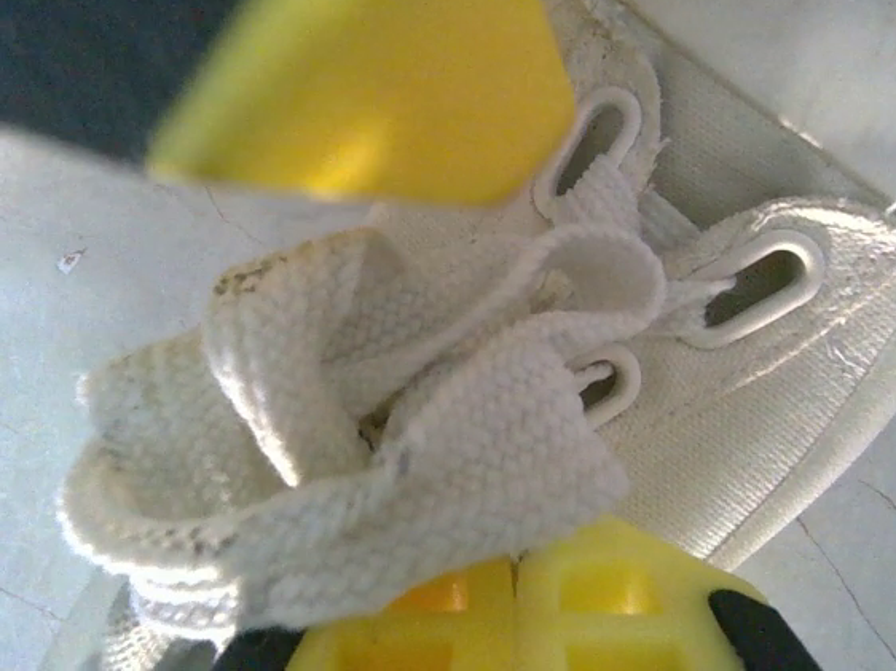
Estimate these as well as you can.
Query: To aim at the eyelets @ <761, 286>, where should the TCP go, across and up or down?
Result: 38 millimetres to the right, 31 millimetres up
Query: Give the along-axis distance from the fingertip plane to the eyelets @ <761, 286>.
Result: 18 millimetres
